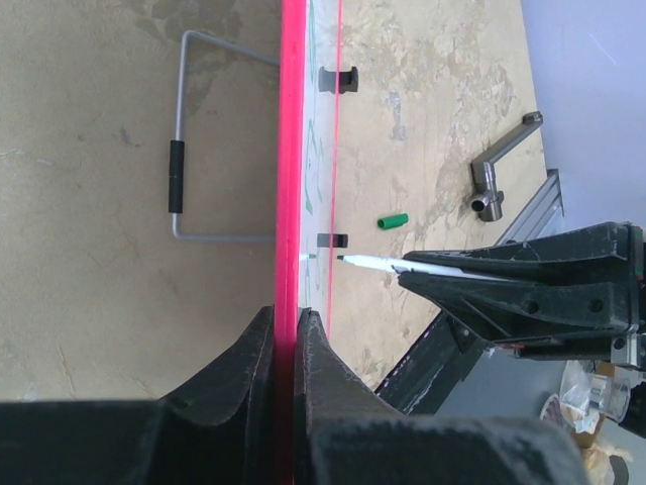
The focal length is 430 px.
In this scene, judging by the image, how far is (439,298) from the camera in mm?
291

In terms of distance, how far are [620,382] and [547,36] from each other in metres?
0.707

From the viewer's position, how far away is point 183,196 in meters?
0.329

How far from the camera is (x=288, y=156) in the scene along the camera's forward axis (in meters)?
0.110

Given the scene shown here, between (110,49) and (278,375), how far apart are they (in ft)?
0.900

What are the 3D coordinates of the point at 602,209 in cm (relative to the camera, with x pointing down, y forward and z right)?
(-5.8, 77.7, 49.5)

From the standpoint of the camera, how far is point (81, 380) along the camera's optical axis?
29.2 centimetres

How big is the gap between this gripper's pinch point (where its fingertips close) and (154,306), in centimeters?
21.0

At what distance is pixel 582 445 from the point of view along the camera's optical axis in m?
1.312

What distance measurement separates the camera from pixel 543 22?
667mm

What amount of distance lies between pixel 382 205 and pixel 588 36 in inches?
17.44

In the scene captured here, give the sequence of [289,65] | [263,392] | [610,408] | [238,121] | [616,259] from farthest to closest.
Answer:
[610,408], [238,121], [616,259], [289,65], [263,392]

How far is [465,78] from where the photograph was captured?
1.889 ft

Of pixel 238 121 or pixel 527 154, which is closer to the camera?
pixel 238 121

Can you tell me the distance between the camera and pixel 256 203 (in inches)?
14.79

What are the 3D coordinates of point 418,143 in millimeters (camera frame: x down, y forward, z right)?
(-118, 522, 114)

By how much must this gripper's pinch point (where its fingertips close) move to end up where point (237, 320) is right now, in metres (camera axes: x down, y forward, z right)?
(0.042, 0.225, -0.062)

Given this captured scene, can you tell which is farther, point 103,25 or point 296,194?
point 103,25

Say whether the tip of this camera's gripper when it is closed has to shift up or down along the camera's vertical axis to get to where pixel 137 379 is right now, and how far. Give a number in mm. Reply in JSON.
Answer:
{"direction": "down", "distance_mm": 77}

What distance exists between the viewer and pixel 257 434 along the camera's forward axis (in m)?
0.077

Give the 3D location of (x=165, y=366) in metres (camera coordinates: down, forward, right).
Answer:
(0.096, 0.332, -0.123)

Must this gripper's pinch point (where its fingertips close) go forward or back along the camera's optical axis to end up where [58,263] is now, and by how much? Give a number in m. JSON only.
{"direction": "forward", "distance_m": 0.128}

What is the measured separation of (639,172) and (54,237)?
81.4 centimetres

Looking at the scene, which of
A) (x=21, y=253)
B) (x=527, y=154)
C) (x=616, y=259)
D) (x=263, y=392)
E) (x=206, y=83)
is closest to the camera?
(x=263, y=392)

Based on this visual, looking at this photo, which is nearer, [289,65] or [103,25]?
[289,65]

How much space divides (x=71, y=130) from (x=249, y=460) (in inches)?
10.96

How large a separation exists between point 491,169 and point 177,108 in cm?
43.9
